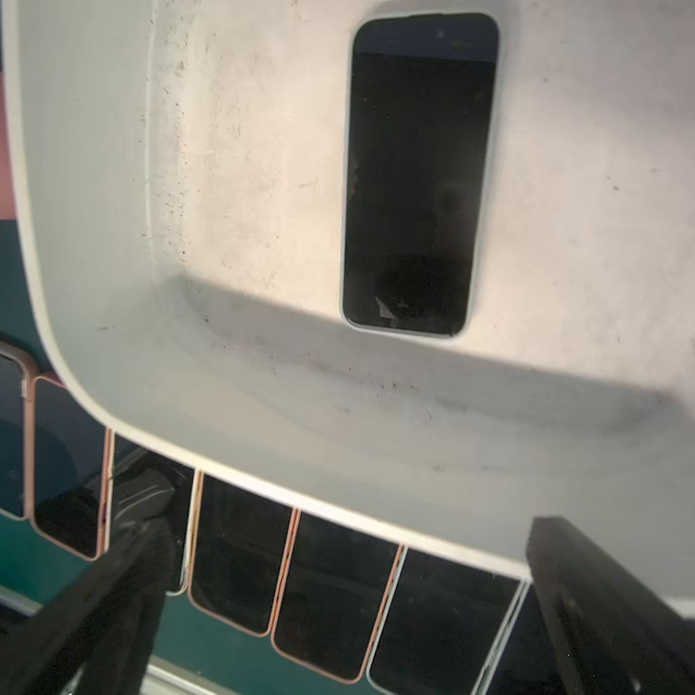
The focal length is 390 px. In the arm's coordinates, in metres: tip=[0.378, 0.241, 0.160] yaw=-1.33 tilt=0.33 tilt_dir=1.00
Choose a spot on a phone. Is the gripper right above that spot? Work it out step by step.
Phone: pixel (425, 59)
Where the gripper would land: (407, 371)
Offset right in the picture: about 0.004 m
Offset up in the picture: about 0.150 m
Picture right, in the arm's axes = (cos(yaw), sin(yaw)) = (cos(-1.33), sin(-1.33)) = (0.238, -0.971)
Picture up, in the arm's axes = (-sin(yaw), cos(yaw)) = (0.971, 0.238)
Move = offset right * picture right + offset up * picture up = 0.004 * (0.238, -0.971) + 0.150 * (0.971, 0.238) = (0.147, 0.032) m
Goal = tip + move = (0.378, 0.241) + (0.147, 0.032) = (0.525, 0.273) m
Length of the move = sqrt(0.147^2 + 0.032^2) = 0.150 m
Lined up (within 0.02 m)? 0.150 >= 0.02, so no
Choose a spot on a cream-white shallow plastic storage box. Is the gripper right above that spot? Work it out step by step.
Cream-white shallow plastic storage box: pixel (661, 392)
Where the gripper would land: (407, 371)
Offset right in the picture: about 0.130 m
Offset up in the picture: about 0.000 m
Picture right, in the arm's axes = (cos(yaw), sin(yaw)) = (cos(-1.33), sin(-1.33)) = (0.238, -0.971)
Picture up, in the arm's axes = (-sin(yaw), cos(yaw)) = (0.971, 0.238)
Move = offset right * picture right + offset up * picture up = 0.130 * (0.238, -0.971) + 0.000 * (0.971, 0.238) = (0.031, -0.126) m
Goal = tip + move = (0.378, 0.241) + (0.031, -0.126) = (0.409, 0.115) m
Length of the move = sqrt(0.031^2 + (-0.126)^2) = 0.130 m
Lined up (within 0.02 m)? 0.130 >= 0.02, so no
